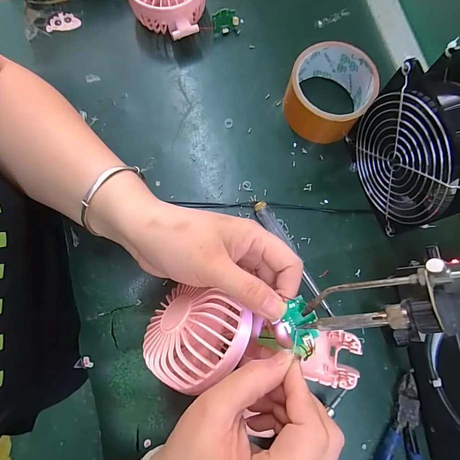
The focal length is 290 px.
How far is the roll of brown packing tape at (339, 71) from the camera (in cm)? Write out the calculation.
Edges: (329, 40), (329, 143)
True span ≈ 11.0 cm
Span in pixels = 143 − 40 = 103 px
Depth = focal length × true span / span in pixels = 290 × 11.0 / 103 = 31.0 cm
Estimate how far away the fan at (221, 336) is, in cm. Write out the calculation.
Edges: (143, 338), (358, 373)
True span ≈ 16.5 cm
Span in pixels = √((358 − 143)² + (373 − 338)²) = 218 px
Depth = focal length × true span / span in pixels = 290 × 16.5 / 218 = 21.9 cm
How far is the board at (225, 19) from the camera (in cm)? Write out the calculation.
Edges: (211, 21), (240, 21)
True span ≈ 3.3 cm
Span in pixels = 240 − 211 = 29 px
Depth = focal length × true span / span in pixels = 290 × 3.3 / 29 = 33.0 cm
